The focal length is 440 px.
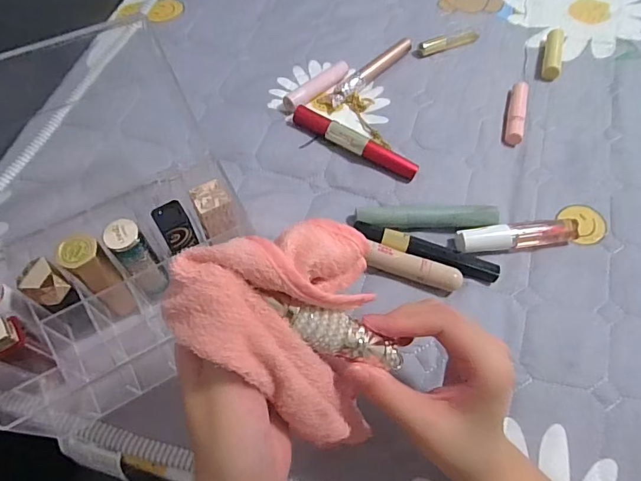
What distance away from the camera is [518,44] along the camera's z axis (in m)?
0.520

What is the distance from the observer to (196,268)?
193 mm

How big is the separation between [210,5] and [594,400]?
0.548 metres

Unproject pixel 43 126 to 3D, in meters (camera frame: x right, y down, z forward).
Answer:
(-0.268, -0.111, 0.427)

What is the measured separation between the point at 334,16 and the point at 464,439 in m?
0.469

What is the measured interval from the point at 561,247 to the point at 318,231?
28.2 cm

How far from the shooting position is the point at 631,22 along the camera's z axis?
1.805 feet

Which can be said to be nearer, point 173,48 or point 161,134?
point 161,134

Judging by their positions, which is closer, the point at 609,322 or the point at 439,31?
the point at 609,322

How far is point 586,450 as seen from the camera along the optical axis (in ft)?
1.030

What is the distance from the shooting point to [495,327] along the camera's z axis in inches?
13.90

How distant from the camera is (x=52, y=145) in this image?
415mm

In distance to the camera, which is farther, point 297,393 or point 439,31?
point 439,31

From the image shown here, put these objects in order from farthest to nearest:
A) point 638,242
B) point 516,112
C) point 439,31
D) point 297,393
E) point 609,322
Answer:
point 439,31, point 516,112, point 638,242, point 609,322, point 297,393

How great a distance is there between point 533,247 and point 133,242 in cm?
32.7

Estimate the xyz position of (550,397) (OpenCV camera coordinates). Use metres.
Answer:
(0.171, 0.117, 0.327)

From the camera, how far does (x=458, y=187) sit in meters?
0.419

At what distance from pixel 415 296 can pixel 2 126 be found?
412mm

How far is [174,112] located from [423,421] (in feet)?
1.197

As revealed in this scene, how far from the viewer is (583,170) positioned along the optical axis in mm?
435

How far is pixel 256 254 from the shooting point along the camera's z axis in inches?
7.59

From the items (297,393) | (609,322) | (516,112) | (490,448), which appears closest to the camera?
(297,393)

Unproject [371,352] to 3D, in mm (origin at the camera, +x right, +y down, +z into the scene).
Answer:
(26, 58, 229)
